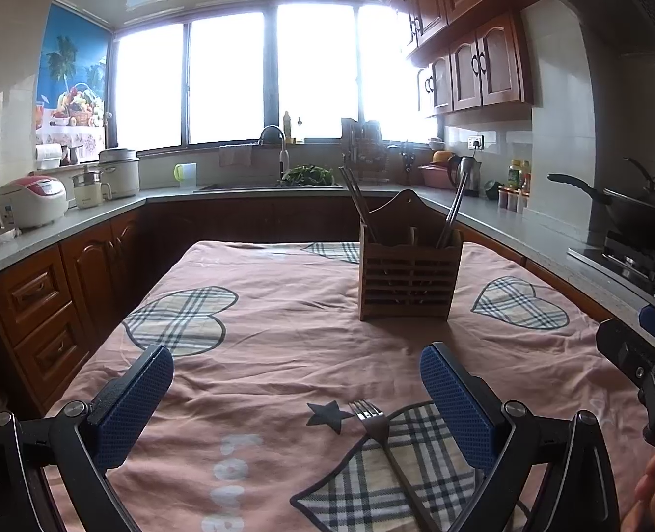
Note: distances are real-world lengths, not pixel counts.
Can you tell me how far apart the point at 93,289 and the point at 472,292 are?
1.302 meters

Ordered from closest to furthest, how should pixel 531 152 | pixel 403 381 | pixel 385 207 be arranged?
pixel 403 381, pixel 385 207, pixel 531 152

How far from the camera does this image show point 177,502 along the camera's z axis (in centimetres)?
15.6

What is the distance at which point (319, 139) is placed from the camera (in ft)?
6.595

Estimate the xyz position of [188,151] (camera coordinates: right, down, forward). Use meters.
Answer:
(-0.969, -0.814, 1.873)

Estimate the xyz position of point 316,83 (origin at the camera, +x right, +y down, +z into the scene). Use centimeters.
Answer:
(-4.6, -135.1, 195.8)

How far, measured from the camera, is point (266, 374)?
31.5 centimetres

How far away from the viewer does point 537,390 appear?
0.892ft

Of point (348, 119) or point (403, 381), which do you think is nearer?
point (403, 381)

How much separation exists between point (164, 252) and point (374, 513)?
5.449 feet

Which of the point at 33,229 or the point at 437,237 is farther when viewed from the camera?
the point at 33,229

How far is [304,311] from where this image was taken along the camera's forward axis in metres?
0.457

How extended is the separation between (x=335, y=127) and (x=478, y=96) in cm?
115.9

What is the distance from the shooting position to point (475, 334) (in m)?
0.397

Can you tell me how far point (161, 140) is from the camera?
6.434ft

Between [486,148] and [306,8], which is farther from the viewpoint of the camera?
[306,8]

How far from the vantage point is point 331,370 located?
33.1cm

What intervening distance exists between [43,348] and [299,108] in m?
2.118

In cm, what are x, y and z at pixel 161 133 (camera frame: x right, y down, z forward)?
(-126.8, -104.1, 194.3)

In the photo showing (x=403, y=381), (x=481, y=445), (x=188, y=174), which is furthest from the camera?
(x=188, y=174)

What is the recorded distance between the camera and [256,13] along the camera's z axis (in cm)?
168.7

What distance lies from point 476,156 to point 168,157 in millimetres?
2120

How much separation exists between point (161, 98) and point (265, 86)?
842 millimetres
